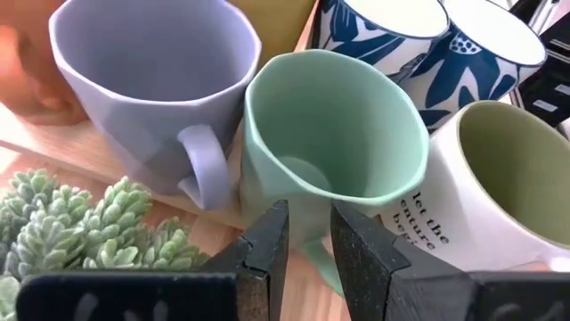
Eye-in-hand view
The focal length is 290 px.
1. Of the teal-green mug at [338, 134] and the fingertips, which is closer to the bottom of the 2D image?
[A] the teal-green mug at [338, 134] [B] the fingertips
B
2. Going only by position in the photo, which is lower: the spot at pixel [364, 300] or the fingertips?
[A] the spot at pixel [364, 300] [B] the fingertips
A
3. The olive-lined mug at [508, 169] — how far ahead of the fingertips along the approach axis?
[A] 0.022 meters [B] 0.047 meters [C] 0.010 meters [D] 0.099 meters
D
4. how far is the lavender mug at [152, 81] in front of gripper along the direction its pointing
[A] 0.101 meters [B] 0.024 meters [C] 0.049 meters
A
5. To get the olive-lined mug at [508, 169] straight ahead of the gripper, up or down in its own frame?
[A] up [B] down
B
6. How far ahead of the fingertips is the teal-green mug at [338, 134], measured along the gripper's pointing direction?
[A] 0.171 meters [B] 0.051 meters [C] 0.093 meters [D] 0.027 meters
C
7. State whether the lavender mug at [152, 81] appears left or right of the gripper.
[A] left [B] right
A
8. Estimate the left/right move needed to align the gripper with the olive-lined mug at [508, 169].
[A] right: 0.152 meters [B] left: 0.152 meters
A
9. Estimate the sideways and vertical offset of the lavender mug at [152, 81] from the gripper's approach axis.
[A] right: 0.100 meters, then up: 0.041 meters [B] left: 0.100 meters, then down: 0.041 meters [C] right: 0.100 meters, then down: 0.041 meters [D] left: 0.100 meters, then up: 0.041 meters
D
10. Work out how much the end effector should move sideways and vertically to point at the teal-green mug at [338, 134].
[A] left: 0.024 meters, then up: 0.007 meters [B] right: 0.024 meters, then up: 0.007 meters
B
